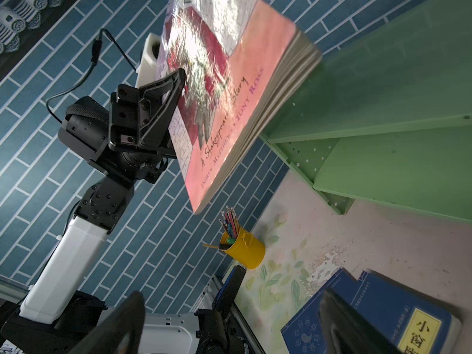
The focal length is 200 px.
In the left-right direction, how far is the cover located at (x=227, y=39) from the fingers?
Right: 0.1 centimeters

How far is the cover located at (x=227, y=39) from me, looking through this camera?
Roughly 12.4 centimeters

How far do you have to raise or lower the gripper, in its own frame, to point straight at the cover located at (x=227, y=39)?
Up: 10.7 centimeters

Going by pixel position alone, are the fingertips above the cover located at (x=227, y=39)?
No

